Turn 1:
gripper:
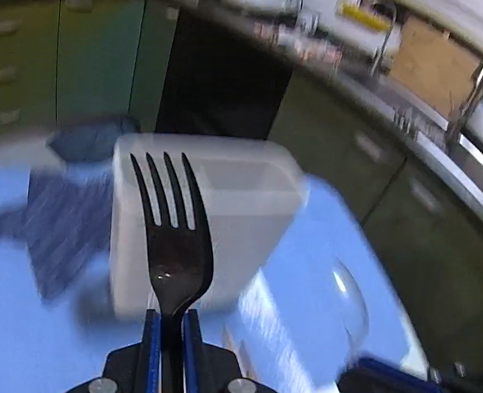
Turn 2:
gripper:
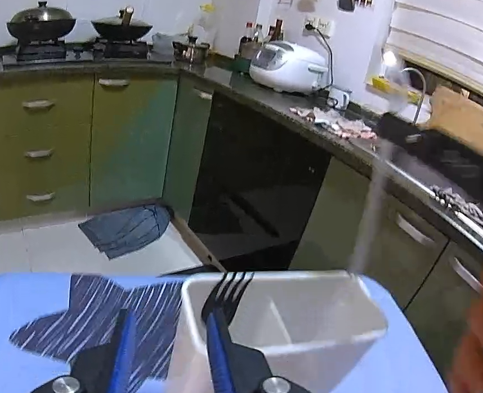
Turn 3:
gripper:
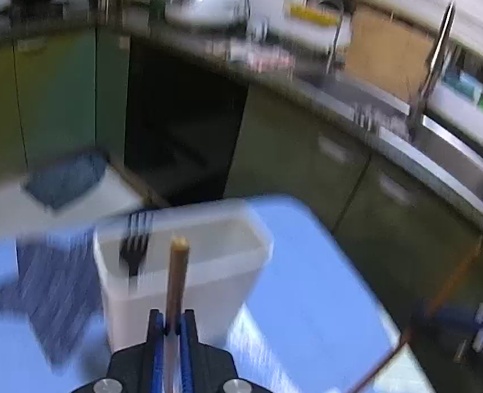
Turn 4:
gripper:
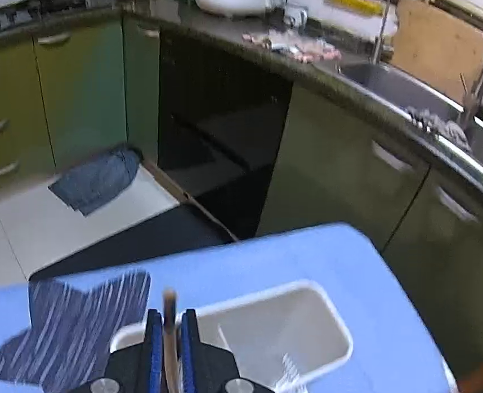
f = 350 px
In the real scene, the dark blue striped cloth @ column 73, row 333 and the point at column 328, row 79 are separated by seventy-seven centimetres, point to point.
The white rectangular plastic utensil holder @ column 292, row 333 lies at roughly twenty-five centimetres from the camera.
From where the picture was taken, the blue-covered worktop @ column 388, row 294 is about forty-four centimetres away.
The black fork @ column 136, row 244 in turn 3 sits twenty-eight centimetres from the camera.
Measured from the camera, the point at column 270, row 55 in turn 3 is one hundred eleven centimetres away.
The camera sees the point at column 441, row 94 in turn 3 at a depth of one hundred ten centimetres.
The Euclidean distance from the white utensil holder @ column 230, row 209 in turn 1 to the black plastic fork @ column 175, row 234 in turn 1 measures ten centimetres.
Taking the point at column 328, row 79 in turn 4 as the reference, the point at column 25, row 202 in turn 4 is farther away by fifty-eight centimetres.
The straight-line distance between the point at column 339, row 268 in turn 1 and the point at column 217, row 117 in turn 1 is ninety-one centimetres.
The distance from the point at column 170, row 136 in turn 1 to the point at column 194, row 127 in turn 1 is twenty centimetres.
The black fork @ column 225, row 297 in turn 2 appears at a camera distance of twenty-three centimetres.
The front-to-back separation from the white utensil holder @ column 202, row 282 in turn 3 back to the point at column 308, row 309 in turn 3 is nineteen centimetres.
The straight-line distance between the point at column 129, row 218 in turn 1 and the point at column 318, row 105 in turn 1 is eighty centimetres.
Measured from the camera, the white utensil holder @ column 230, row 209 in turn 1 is twenty-three centimetres away.
